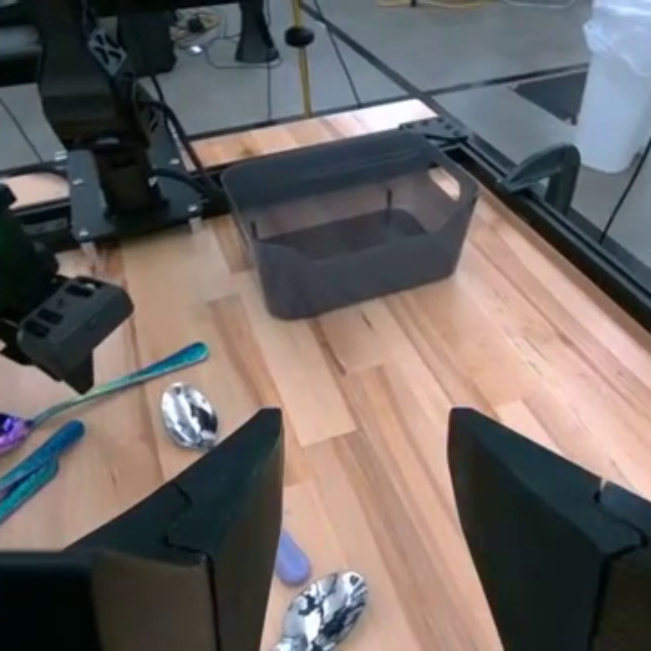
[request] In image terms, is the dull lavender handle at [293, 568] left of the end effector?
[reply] Yep
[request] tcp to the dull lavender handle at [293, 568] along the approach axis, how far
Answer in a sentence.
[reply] In the pointing direction, the distance still to close between the jaws and the dull lavender handle at [293, 568] is 16.9cm.
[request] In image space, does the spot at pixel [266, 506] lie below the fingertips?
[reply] Yep.
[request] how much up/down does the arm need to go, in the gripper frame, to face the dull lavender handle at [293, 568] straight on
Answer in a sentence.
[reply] For the arm to point straight at the dull lavender handle at [293, 568], its up/down shift in the gripper's own frame is 19.0cm down.
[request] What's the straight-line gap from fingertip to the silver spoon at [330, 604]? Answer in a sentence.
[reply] The distance from the fingertips to the silver spoon at [330, 604] is 23.3cm.
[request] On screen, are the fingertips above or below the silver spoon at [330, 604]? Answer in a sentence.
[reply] The fingertips appear above the silver spoon at [330, 604] in the image.
